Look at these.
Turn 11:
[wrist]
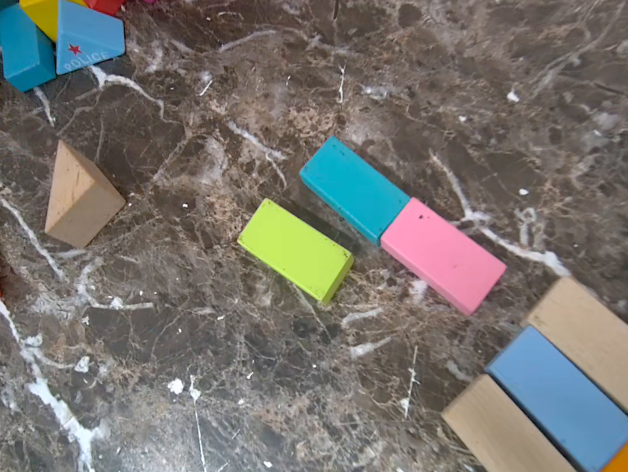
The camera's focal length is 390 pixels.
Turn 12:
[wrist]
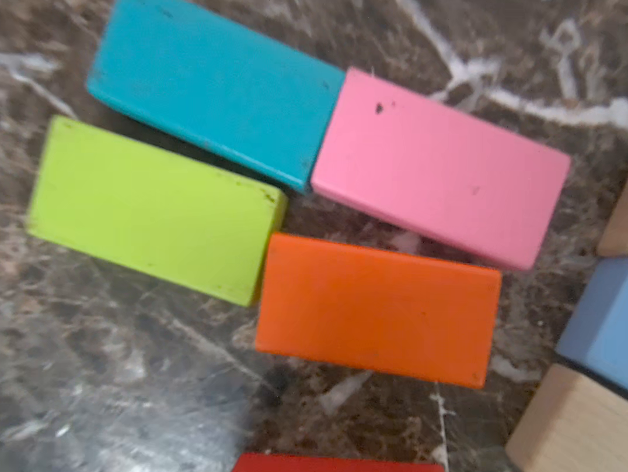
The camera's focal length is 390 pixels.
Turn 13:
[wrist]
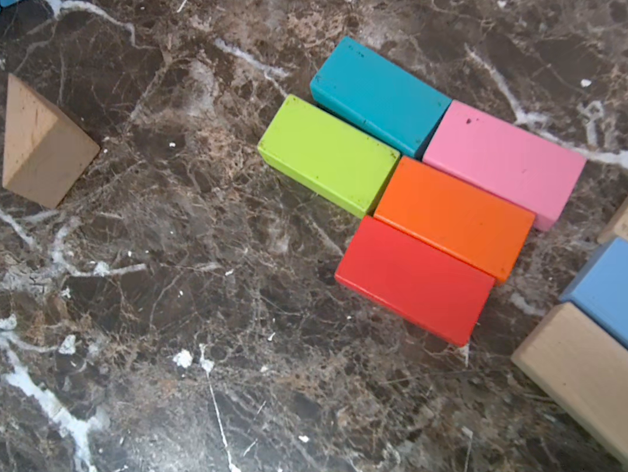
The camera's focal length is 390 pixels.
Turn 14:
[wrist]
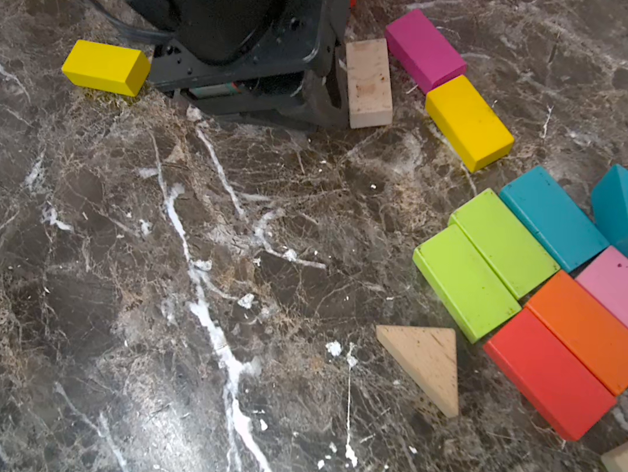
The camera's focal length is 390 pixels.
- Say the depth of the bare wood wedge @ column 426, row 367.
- 19.7 centimetres
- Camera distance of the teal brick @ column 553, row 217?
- 22.8 centimetres
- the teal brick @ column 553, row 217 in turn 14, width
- 3.2 centimetres
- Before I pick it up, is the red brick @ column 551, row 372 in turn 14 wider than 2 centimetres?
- Yes
